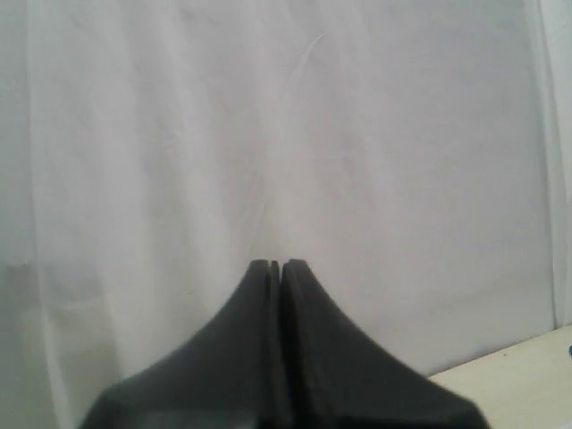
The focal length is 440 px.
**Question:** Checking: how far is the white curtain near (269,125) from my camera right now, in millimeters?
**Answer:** 757 millimeters

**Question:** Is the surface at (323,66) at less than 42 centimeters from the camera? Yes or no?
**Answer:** no

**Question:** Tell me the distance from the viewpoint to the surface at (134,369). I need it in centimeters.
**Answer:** 68 centimeters

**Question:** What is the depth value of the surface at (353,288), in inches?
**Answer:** 32 inches

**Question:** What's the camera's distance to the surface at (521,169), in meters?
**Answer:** 0.95 meters

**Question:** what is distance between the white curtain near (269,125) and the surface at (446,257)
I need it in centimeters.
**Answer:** 45 centimeters

